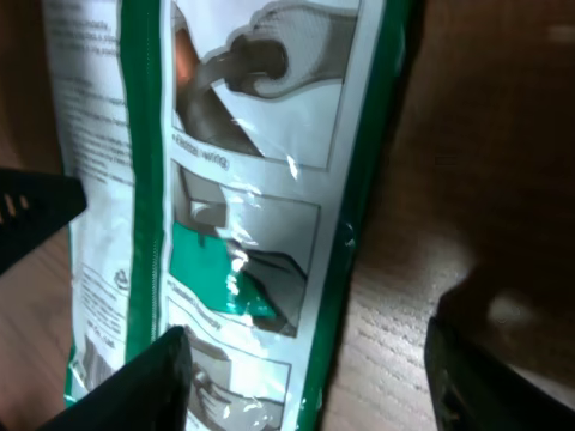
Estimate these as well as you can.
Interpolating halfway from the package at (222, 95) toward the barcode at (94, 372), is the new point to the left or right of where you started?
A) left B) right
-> A
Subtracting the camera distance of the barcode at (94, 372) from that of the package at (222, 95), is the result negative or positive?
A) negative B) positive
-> A
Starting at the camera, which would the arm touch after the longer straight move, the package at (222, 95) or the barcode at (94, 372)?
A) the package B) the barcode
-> B
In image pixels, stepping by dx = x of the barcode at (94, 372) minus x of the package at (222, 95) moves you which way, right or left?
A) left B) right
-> A
